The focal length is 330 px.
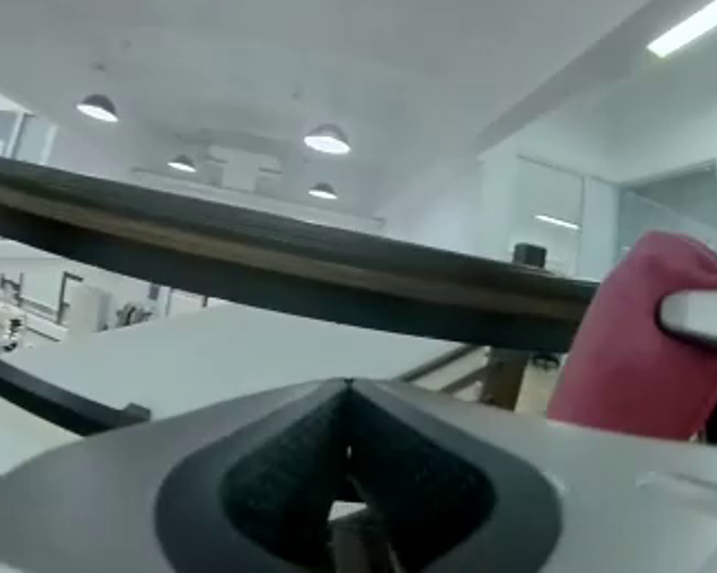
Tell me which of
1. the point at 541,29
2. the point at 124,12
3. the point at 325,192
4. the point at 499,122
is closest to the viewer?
the point at 541,29

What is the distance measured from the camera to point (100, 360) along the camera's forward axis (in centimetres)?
154.7

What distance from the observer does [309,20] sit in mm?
2736

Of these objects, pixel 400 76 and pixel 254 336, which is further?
pixel 400 76

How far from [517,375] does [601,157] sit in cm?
251.9

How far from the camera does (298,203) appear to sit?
680.0 centimetres

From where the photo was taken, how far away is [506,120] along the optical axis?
1842 mm

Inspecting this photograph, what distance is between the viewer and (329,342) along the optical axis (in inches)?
66.00

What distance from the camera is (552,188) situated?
286.2cm

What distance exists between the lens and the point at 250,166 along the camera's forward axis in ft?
18.031

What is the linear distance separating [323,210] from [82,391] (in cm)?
584.9

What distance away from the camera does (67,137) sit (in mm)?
3949

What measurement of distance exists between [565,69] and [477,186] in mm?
1555

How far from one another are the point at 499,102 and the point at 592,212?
1814mm

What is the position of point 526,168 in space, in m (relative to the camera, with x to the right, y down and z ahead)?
(1.567, -1.045, 2.782)

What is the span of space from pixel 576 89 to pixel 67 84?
6.021 m

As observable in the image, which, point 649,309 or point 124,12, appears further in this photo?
point 124,12

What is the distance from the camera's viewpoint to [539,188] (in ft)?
9.324

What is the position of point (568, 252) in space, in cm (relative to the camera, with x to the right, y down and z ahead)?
(196.5, -26.2, 286.1)

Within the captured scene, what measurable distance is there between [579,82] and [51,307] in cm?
983.6

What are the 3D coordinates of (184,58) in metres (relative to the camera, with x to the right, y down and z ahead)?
(-2.291, -2.893, 3.381)

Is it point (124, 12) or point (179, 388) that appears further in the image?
point (124, 12)

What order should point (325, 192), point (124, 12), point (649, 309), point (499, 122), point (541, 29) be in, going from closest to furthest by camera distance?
point (649, 309) < point (541, 29) < point (499, 122) < point (124, 12) < point (325, 192)
